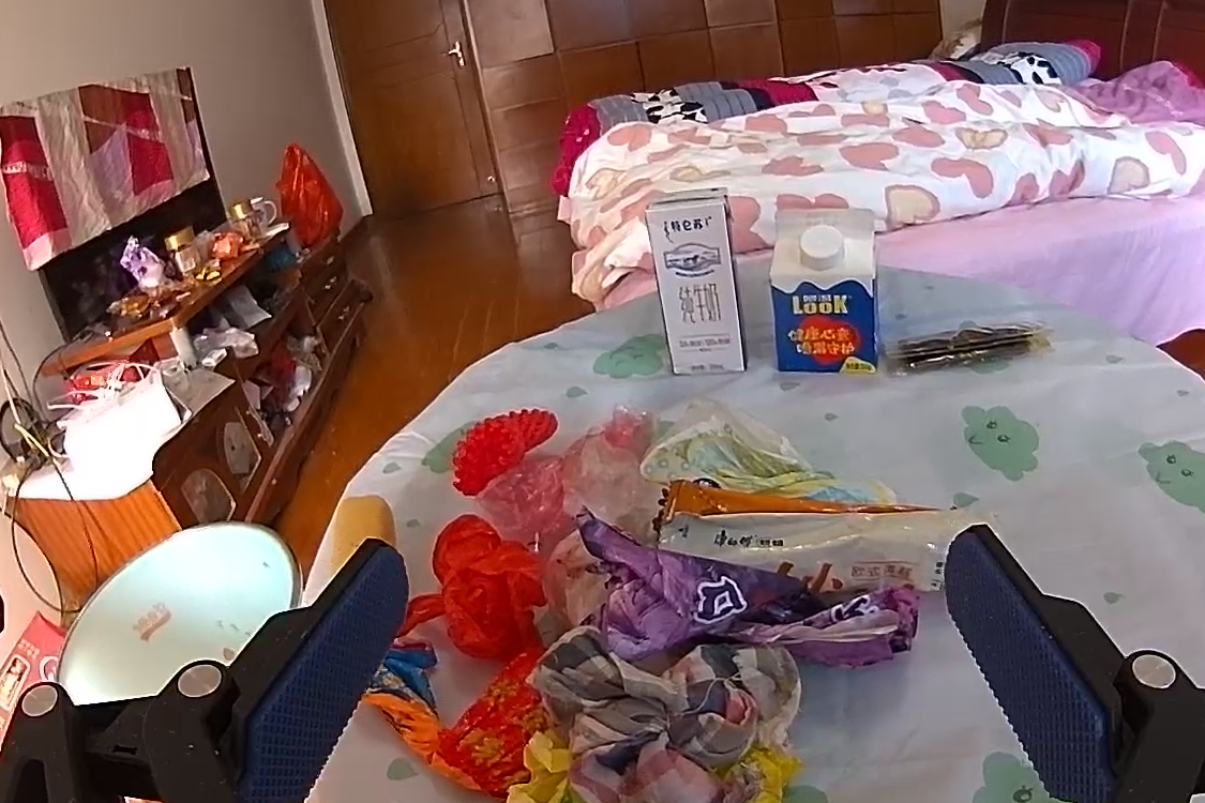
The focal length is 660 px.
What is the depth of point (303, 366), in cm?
170.9
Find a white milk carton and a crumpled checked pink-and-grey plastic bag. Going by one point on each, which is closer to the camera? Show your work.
White milk carton: pixel (704, 283), depth ≈ 45.8 cm
Crumpled checked pink-and-grey plastic bag: pixel (669, 722), depth ≈ 19.1 cm
Compare the depths: 19.1 < 45.8
Closer to the camera: crumpled checked pink-and-grey plastic bag
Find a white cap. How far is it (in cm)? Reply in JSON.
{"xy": [828, 243], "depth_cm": 42.9}
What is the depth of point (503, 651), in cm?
26.1
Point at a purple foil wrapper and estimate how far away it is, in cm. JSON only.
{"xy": [680, 593], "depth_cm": 21.9}
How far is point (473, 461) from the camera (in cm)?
32.2
